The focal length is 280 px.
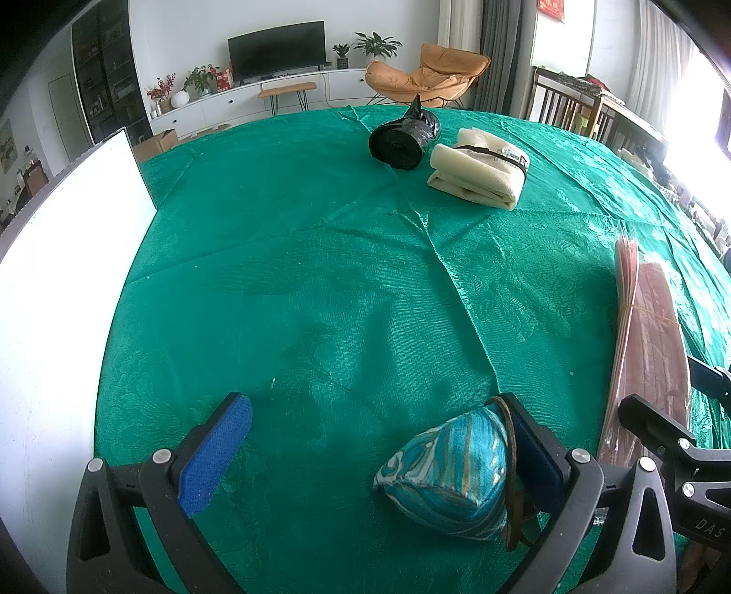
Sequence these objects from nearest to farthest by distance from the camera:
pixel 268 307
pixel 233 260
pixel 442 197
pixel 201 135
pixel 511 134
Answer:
pixel 268 307
pixel 233 260
pixel 442 197
pixel 511 134
pixel 201 135

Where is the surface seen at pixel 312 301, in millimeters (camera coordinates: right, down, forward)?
(-30, -7, 146)

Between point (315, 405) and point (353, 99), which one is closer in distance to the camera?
point (315, 405)

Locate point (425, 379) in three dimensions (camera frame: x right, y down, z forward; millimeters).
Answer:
(24, 29, 121)

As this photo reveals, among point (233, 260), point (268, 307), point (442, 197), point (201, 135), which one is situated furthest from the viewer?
point (201, 135)

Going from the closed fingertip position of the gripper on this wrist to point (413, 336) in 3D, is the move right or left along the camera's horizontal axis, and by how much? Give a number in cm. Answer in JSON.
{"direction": "right", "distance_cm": 2.1}

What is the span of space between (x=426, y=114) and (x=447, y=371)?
276mm

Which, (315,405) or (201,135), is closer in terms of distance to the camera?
(315,405)

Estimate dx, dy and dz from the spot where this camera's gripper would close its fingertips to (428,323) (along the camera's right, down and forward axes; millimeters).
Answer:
(29, -31, 7)

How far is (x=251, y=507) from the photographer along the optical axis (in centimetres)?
8.7

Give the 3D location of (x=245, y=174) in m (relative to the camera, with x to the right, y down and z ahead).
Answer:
(-0.125, -0.141, 0.239)

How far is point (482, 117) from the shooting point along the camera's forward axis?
0.384 m

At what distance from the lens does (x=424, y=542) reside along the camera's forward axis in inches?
3.17

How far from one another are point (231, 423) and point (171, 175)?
35.3cm

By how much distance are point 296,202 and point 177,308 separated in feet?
0.387

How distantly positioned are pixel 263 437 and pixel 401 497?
0.062m

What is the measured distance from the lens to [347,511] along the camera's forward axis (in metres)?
0.088

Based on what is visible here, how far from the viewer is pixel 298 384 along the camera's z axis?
12.0 cm

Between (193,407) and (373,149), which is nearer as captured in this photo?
(193,407)

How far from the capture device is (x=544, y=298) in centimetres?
14.7

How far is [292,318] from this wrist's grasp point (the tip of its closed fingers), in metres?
0.052

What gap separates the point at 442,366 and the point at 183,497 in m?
0.114

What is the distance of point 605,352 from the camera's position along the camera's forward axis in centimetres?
12.4

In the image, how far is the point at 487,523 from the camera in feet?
0.216

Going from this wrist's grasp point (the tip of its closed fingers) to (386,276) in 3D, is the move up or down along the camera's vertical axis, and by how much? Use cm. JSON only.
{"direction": "up", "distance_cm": 5.6}

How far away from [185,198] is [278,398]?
0.784ft

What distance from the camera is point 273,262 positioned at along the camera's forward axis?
16.3 centimetres
